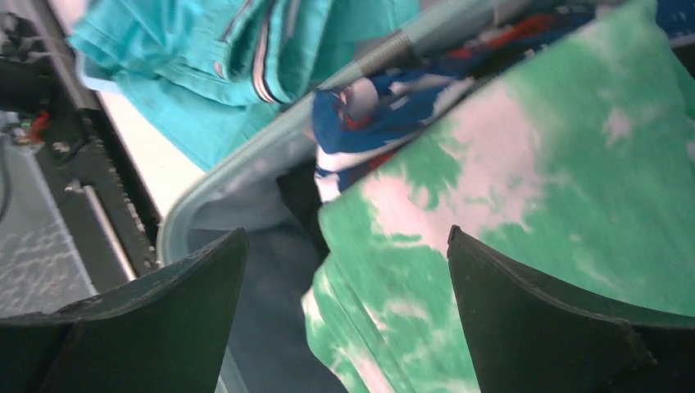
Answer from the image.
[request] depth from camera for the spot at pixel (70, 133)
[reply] 44.9 cm
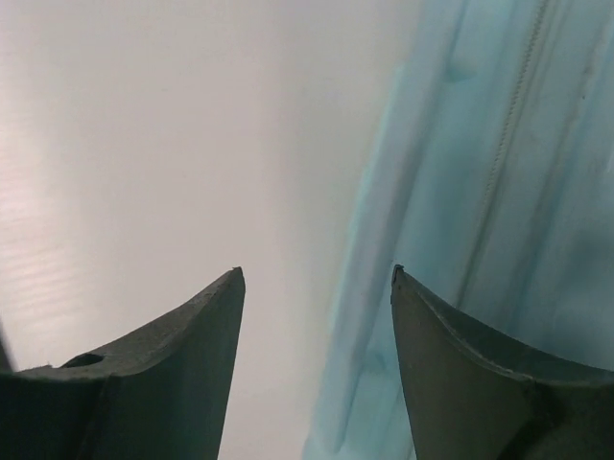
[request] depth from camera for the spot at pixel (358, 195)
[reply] 26.3 cm
